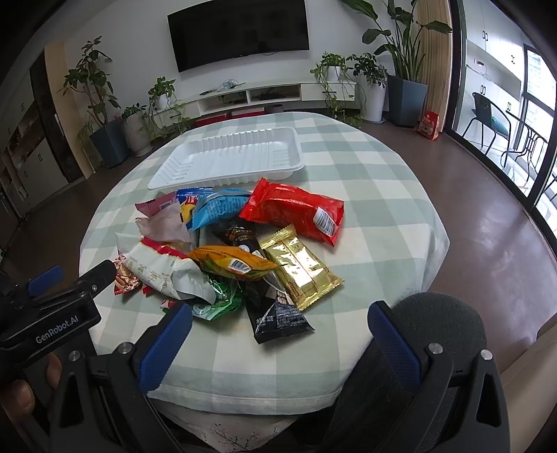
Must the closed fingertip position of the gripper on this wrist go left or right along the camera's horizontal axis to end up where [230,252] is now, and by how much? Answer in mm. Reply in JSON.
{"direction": "left", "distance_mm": 41}

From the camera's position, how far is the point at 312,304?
191 millimetres

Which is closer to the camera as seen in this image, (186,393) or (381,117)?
(186,393)

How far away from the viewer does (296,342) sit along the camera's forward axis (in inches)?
6.57

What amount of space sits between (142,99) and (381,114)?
256.3 centimetres

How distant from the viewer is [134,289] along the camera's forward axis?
0.712 feet

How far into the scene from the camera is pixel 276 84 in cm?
156.3

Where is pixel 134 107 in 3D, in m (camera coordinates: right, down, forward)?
(-1.518, -1.401, 1.504)

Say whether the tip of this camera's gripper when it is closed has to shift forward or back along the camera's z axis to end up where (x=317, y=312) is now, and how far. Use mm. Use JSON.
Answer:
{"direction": "forward", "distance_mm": 55}

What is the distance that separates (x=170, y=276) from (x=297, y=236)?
138mm

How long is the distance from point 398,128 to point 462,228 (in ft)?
4.58

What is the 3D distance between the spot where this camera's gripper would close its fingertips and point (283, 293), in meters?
0.05

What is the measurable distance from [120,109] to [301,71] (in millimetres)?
2007

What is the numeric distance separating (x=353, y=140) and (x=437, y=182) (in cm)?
115.9

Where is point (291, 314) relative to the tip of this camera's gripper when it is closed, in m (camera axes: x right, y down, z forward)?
(0.009, 0.024, 0.039)

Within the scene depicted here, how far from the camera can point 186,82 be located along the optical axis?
5.282 feet

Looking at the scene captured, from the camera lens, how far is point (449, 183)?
1.10m

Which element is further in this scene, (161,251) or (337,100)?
(337,100)

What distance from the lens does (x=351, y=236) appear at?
0.24m

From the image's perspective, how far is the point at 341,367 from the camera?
14.8 centimetres

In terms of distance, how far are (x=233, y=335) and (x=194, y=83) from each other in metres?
2.42

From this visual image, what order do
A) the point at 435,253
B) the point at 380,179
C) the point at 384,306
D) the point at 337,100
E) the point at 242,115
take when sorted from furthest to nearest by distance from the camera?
the point at 242,115 > the point at 337,100 > the point at 380,179 > the point at 435,253 > the point at 384,306

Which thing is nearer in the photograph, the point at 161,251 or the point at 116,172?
the point at 161,251

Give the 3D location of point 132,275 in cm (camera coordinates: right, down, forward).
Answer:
(-18.3, 4.2, 21.6)

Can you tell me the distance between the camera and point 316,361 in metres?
0.15

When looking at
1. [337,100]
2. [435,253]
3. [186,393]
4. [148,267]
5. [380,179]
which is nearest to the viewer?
[186,393]

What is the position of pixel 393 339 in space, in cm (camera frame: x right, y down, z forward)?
(5.0, 4.3, 7.7)
